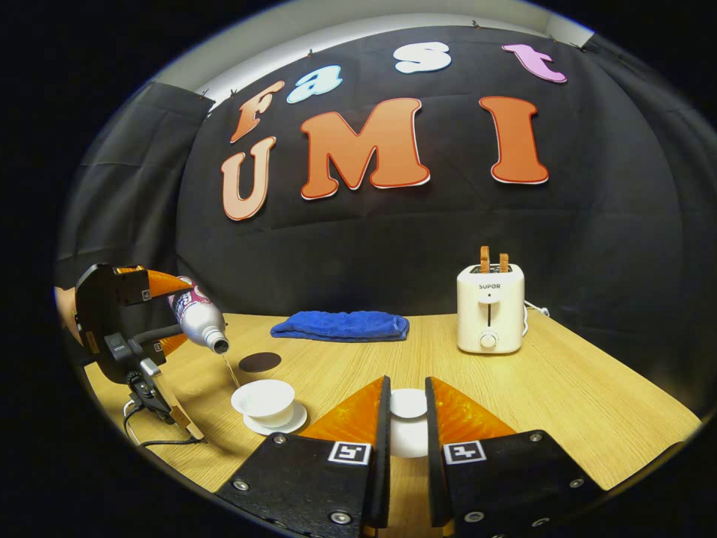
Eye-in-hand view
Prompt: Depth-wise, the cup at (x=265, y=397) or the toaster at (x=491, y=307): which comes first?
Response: the cup

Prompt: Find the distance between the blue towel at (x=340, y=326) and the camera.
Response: about 58.1 centimetres

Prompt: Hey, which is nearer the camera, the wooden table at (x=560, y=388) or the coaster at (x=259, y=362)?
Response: the wooden table

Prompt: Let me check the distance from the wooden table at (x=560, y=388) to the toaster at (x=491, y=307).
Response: about 19.1 centimetres

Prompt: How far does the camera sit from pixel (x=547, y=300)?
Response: about 47.8 centimetres

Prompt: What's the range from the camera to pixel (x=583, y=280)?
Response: about 40.6 centimetres

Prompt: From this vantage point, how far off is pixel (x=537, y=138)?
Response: about 37.4 centimetres

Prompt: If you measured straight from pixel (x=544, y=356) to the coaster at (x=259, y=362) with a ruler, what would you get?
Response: about 55.8 centimetres

